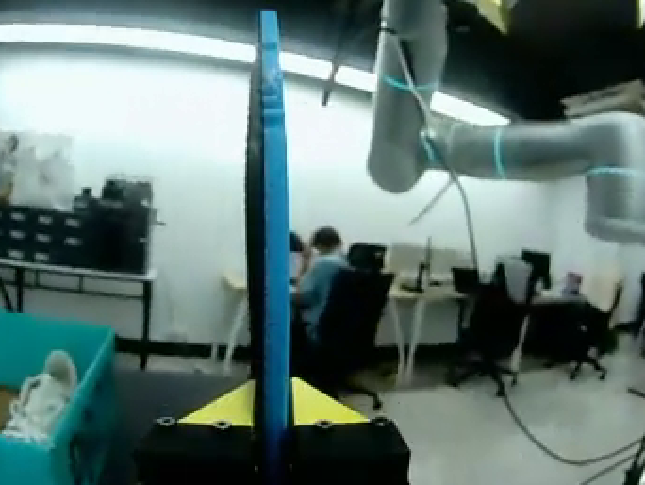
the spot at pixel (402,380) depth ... 303cm
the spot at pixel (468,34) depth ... 343cm
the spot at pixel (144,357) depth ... 278cm
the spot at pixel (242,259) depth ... 319cm
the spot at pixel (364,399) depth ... 260cm
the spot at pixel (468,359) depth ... 334cm
